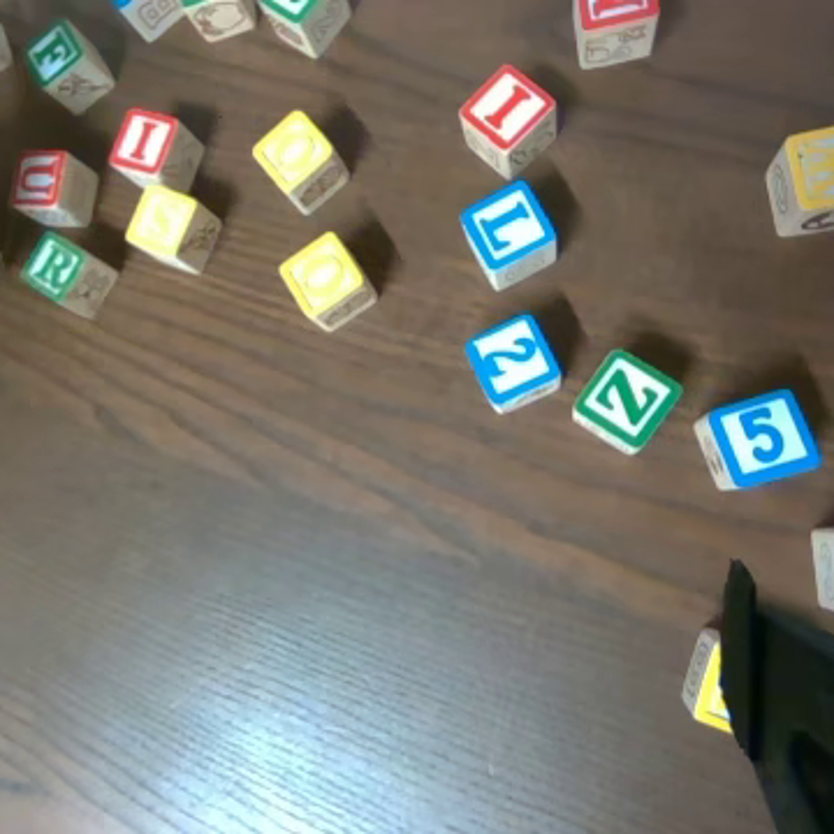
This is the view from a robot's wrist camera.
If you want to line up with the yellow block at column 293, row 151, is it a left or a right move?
left
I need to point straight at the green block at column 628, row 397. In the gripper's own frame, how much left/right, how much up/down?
right by 4.6 inches, then down by 1.7 inches
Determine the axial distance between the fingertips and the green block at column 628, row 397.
7.6 inches
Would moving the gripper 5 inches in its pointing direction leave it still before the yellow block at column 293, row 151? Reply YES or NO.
YES
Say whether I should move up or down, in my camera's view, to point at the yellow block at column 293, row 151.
up
